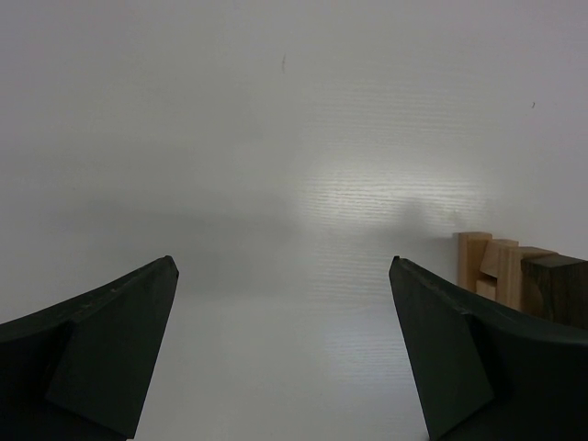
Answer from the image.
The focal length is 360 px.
- Range to the spot at pixel x=185, y=376?
(a) 32.9 cm (b) 19.9 cm
- (a) 32.9 cm
- Estimate the distance that separates the spot at pixel x=444, y=62 and the spot at pixel x=529, y=205.
(a) 15.7 cm (b) 7.7 cm
- (a) 15.7 cm
- Which is further off, the spot at pixel x=144, y=327 or the spot at pixel x=444, y=62?
(a) the spot at pixel x=144, y=327 (b) the spot at pixel x=444, y=62
- (b) the spot at pixel x=444, y=62
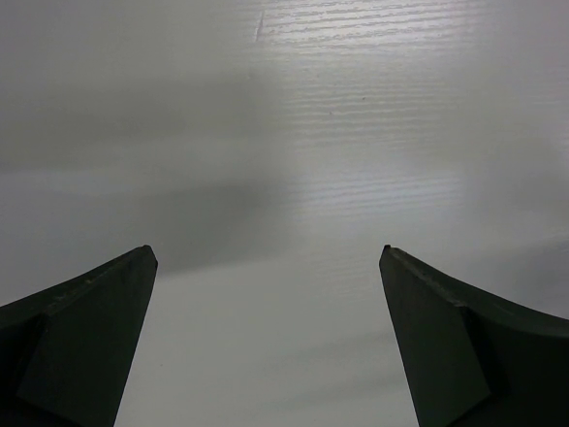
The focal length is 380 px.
- Range to the spot at pixel x=325, y=282?
(a) 17.1 cm (b) 24.1 cm (c) 34.1 cm
- (b) 24.1 cm
- Estimate the distance that separates the spot at pixel x=395, y=372 and the spot at pixel x=69, y=161.
(a) 38.8 cm (b) 26.7 cm (c) 56.3 cm (d) 81.8 cm
- (b) 26.7 cm
- Which is further off, the spot at pixel x=113, y=242 or the spot at pixel x=395, y=372?
(a) the spot at pixel x=113, y=242 (b) the spot at pixel x=395, y=372
- (b) the spot at pixel x=395, y=372
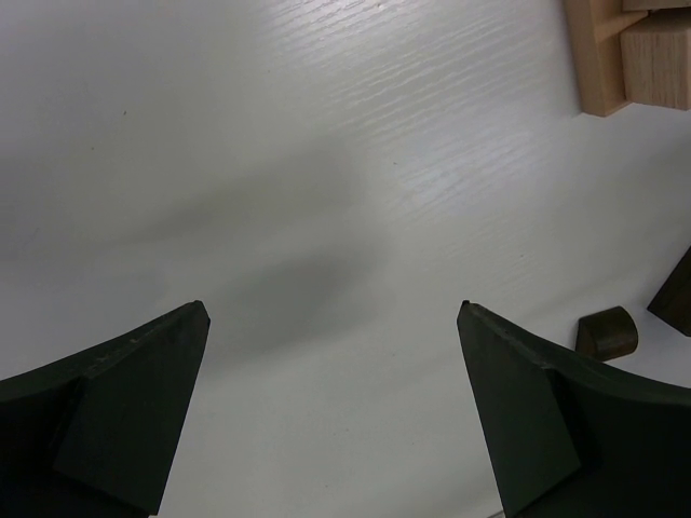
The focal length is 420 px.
- Range to the spot at pixel x=434, y=430?
(a) 27.8 cm (b) 14.1 cm
- (a) 27.8 cm
- Estimate the distance that separates the spot at pixel x=501, y=326 and the spot at pixel x=373, y=272.
(a) 10.0 cm (b) 7.0 cm
- (a) 10.0 cm
- Which is further off, the spot at pixel x=397, y=477 or the spot at pixel x=501, y=326?
(a) the spot at pixel x=397, y=477 (b) the spot at pixel x=501, y=326
- (a) the spot at pixel x=397, y=477
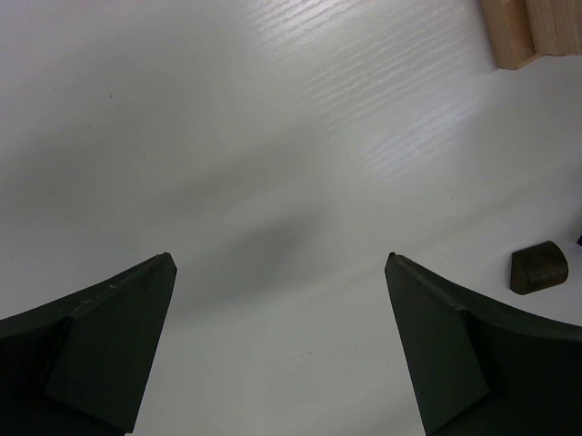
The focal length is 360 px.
- Range to the spot at pixel x=549, y=111?
(a) 13.7 cm (b) 20.2 cm
- (b) 20.2 cm
- Estimate the distance that separates the spot at pixel x=538, y=14 and the spot at pixel x=549, y=111.
(a) 6.3 cm (b) 3.2 cm
- (a) 6.3 cm
- Which is further off, the spot at pixel x=79, y=165 or the spot at pixel x=382, y=385?
(a) the spot at pixel x=382, y=385 (b) the spot at pixel x=79, y=165
- (a) the spot at pixel x=382, y=385
